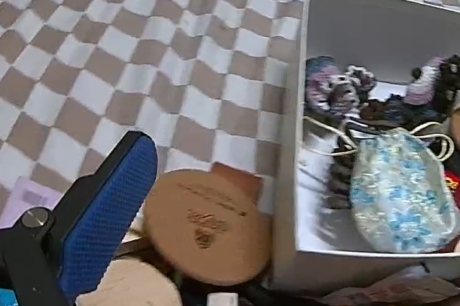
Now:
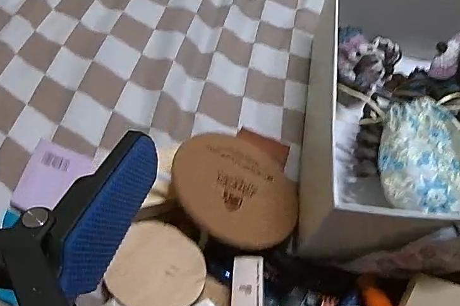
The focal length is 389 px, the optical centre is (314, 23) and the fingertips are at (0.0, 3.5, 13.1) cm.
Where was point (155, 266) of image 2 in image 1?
[132, 303]
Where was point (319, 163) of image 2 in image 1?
[287, 201]
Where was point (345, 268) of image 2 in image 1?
[320, 301]
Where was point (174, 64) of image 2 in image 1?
[147, 99]
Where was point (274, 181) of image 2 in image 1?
[247, 216]
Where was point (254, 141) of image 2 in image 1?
[227, 175]
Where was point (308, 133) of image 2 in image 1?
[282, 164]
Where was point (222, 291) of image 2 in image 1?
out of view
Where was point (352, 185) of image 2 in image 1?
[328, 216]
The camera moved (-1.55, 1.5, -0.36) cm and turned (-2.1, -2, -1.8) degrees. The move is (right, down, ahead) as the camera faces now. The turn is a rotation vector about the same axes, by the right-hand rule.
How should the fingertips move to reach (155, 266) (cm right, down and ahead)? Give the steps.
In image 1: (132, 303)
Lens distortion: too large to triangulate
Depth by eye ≈ 18.7 cm
Right of the camera ≈ -9.6 cm
Down from the camera ≈ 14.8 cm
Offset = (right, down, depth) - fingertips = (-9.6, 14.8, 18.7) - (0.0, 3.5, 13.1) = (-9.6, 11.3, 5.6) cm
Between the fingers? no
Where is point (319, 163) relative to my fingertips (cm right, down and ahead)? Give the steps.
In image 1: (287, 201)
Lens distortion: too large to triangulate
Depth by eye ≈ 22.5 cm
Right of the camera ≈ 0.3 cm
Down from the camera ≈ 8.5 cm
Offset = (right, down, depth) - fingertips = (0.3, 8.5, 22.5) - (0.0, 3.5, 13.1) = (0.3, 5.0, 9.4) cm
Between the fingers? no
